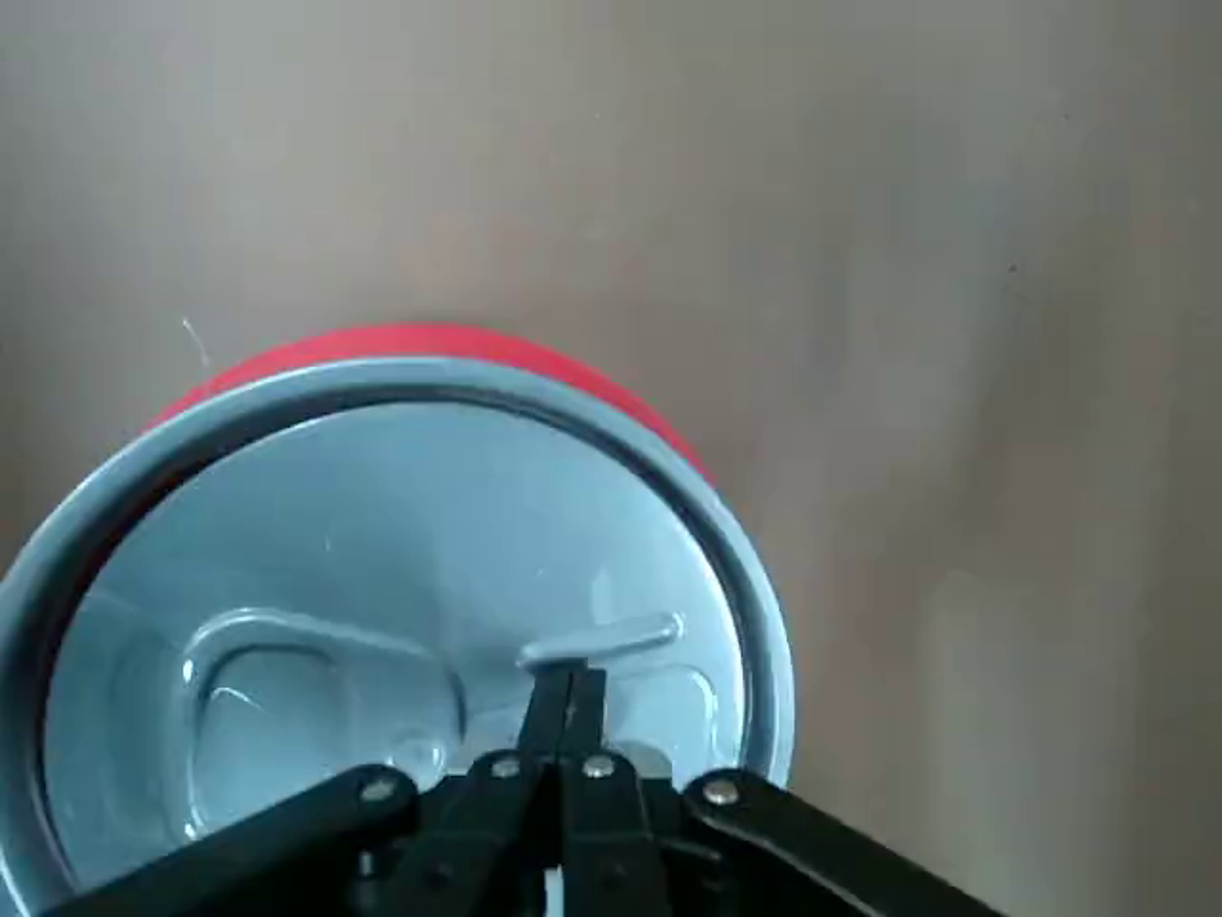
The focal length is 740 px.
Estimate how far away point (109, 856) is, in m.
0.150
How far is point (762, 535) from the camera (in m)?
0.384
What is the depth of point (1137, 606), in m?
0.437
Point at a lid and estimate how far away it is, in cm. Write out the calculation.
Location: (340, 597)
Edges: (60, 648), (747, 543)
Size in the image = sqrt((747 - 60)**2 + (648 - 543)**2) = 695 px
Actual size ~ 13.9 cm
Depth = focal length * actual size / size in the image = 740 * 13.9 / 695 = 14.8 cm
